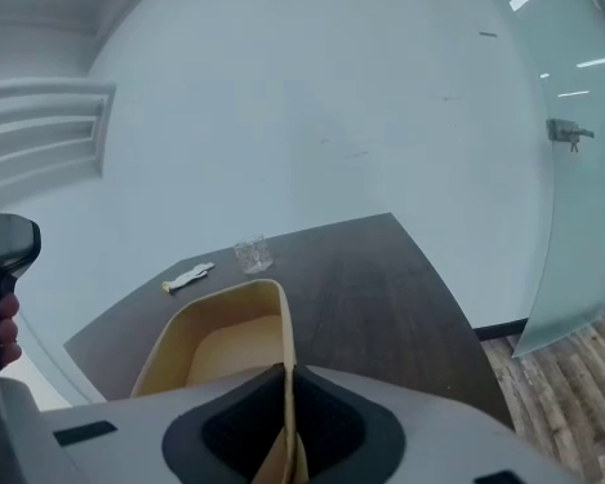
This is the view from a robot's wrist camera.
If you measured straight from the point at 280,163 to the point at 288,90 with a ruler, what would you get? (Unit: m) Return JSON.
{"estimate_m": 0.304}
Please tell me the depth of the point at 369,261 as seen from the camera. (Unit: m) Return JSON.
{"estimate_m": 0.438}
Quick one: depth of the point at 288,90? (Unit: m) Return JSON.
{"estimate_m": 0.723}
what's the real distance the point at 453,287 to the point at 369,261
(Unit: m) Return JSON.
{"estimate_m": 0.728}
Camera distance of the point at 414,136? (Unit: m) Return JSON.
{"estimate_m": 0.682}
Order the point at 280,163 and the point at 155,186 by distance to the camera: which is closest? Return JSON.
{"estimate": "point at 280,163"}
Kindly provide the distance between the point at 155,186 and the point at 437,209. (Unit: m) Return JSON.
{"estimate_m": 1.489}
